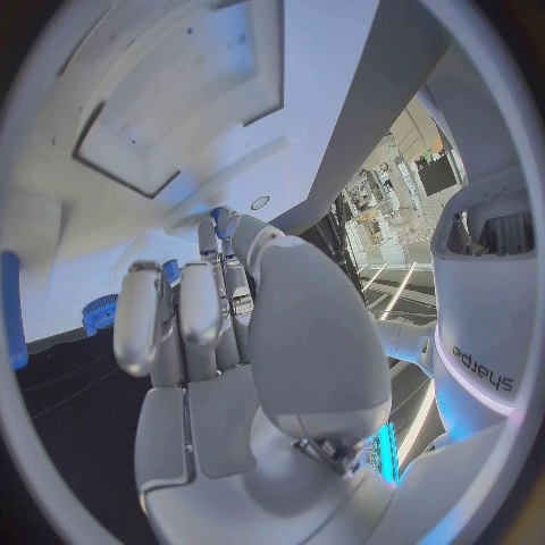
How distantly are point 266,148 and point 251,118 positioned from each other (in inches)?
1.85

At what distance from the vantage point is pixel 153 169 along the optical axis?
45 mm

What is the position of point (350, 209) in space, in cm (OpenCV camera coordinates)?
(173.3, -103.8, 282.1)

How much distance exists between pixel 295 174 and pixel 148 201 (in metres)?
0.142

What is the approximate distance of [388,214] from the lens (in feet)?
8.392

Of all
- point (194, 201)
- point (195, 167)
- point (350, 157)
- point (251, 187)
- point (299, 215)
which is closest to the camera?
point (195, 167)

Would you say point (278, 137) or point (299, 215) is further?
point (299, 215)

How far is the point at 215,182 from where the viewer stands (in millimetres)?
94

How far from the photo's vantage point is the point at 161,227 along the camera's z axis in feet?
0.335

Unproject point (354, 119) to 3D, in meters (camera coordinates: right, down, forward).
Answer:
(0.085, -0.119, 0.106)

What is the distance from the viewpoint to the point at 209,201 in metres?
0.109

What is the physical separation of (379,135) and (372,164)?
272.8cm

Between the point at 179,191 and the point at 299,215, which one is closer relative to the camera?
the point at 179,191

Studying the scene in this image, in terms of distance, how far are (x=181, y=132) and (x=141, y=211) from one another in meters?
0.062

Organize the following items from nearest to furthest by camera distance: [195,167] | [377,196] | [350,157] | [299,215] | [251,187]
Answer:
[195,167]
[251,187]
[350,157]
[299,215]
[377,196]

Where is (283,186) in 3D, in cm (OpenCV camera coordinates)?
(1.9, -7.8, 16.5)

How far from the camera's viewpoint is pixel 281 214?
0.258 m

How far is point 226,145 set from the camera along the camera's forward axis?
7.3cm

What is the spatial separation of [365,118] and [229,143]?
147 millimetres

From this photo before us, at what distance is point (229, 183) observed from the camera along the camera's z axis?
10.4 centimetres

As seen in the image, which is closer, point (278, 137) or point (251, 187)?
point (278, 137)

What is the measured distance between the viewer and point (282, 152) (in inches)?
4.23
